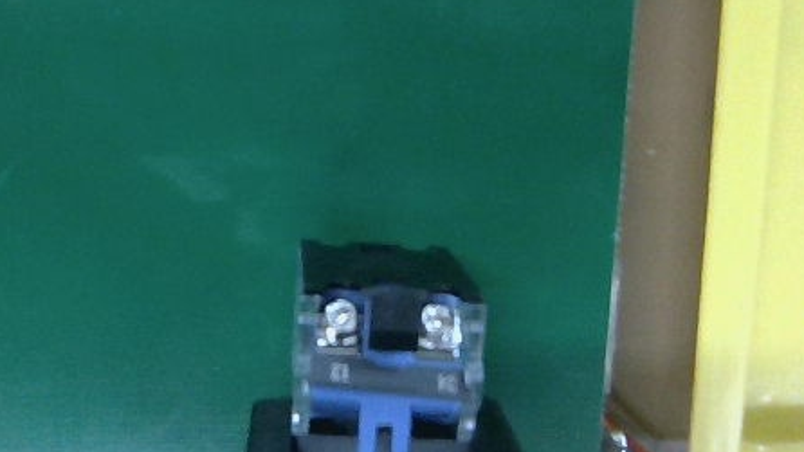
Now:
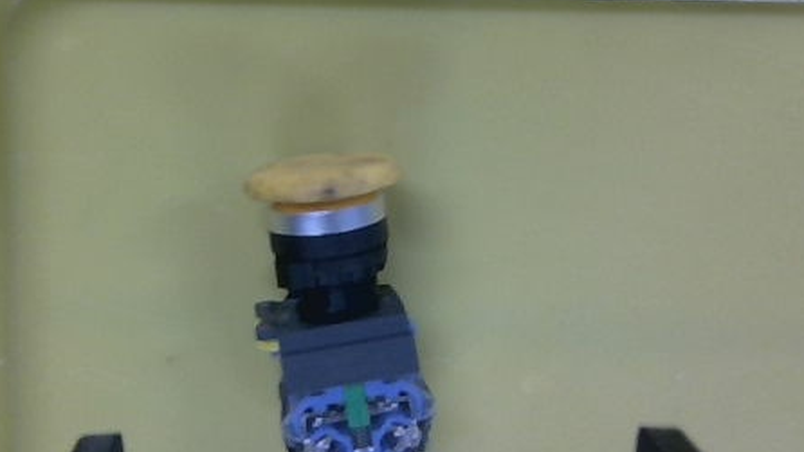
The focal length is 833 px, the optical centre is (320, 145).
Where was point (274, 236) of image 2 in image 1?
out of view
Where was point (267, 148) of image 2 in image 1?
out of view
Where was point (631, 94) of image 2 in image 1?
out of view
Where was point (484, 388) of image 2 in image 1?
out of view
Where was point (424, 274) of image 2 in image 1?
out of view
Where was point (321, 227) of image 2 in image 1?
out of view
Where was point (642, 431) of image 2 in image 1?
on the gripper
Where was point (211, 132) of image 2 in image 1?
out of view
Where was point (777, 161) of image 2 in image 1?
out of view
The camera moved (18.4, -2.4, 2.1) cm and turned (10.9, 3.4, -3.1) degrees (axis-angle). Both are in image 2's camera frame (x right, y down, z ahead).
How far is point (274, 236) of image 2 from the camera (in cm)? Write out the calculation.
Same point in image 1: out of view, so can't triangulate
Depth by eye ≈ 20.1 cm
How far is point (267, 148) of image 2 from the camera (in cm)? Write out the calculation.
Same point in image 1: out of view, so can't triangulate
Depth by eye ≈ 22.3 cm
